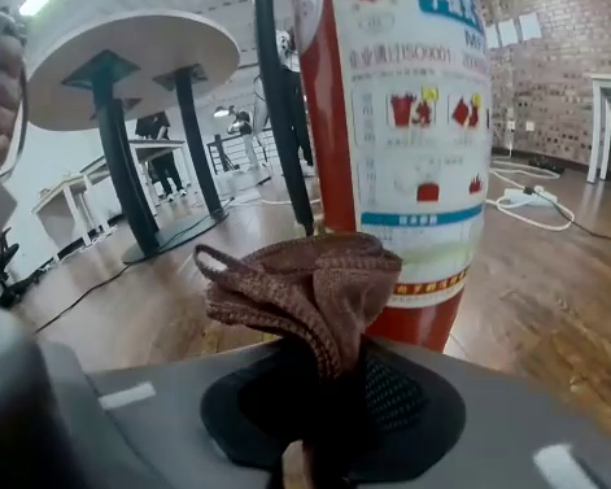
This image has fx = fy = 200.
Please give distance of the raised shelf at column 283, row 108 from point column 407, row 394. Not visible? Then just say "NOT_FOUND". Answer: NOT_FOUND
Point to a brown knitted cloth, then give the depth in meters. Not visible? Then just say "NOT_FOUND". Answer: column 304, row 288, 0.094 meters
